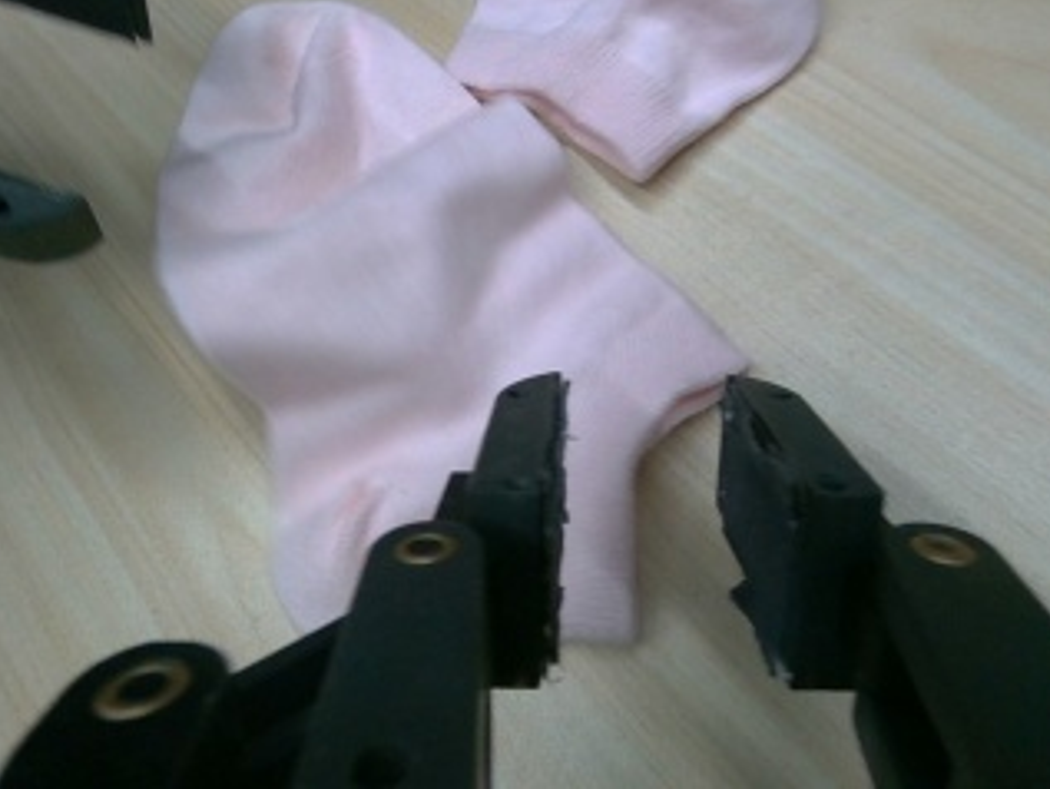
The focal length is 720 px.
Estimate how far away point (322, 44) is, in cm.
17.8
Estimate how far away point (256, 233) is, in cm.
16.4
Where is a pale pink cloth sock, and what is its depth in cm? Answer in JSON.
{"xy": [634, 67], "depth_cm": 16.5}
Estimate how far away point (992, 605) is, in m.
0.060
